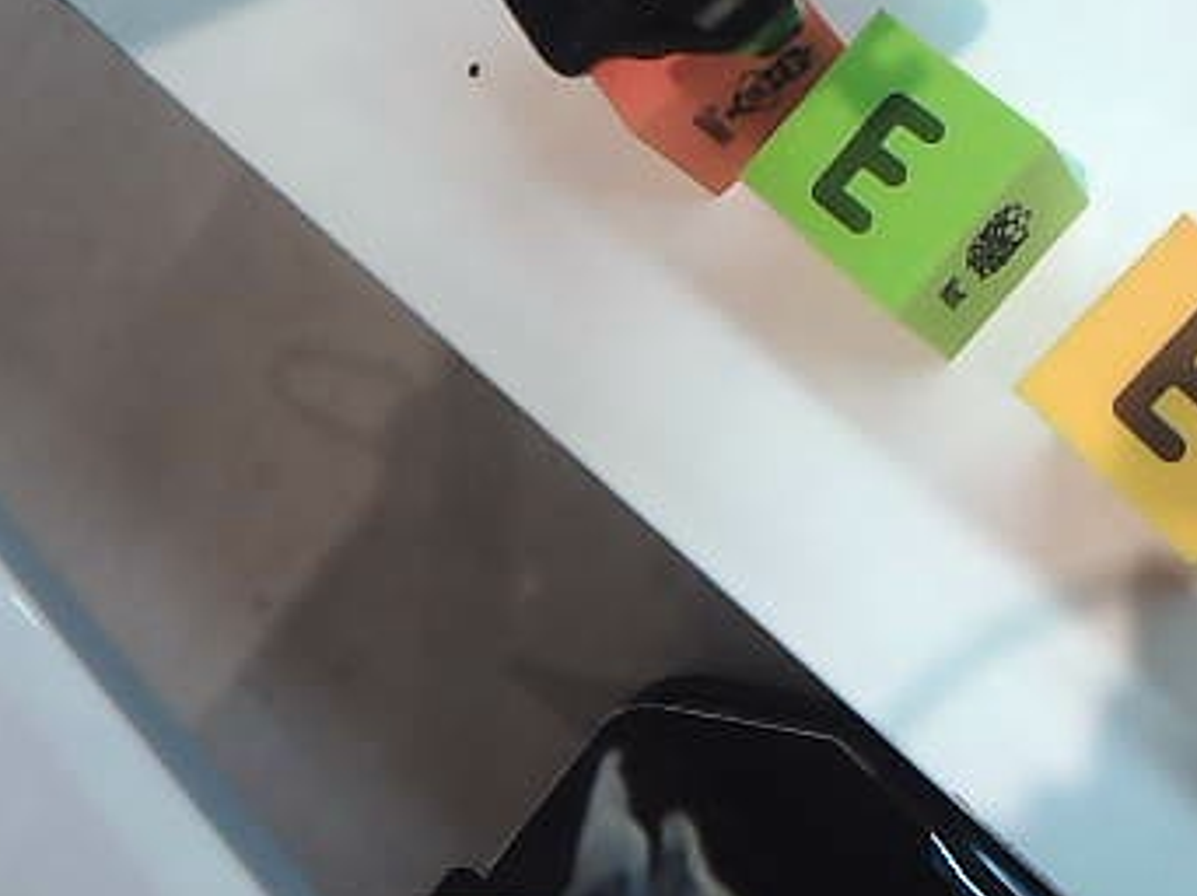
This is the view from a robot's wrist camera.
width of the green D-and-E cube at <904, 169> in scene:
2.5 in
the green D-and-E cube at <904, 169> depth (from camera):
13.4 in
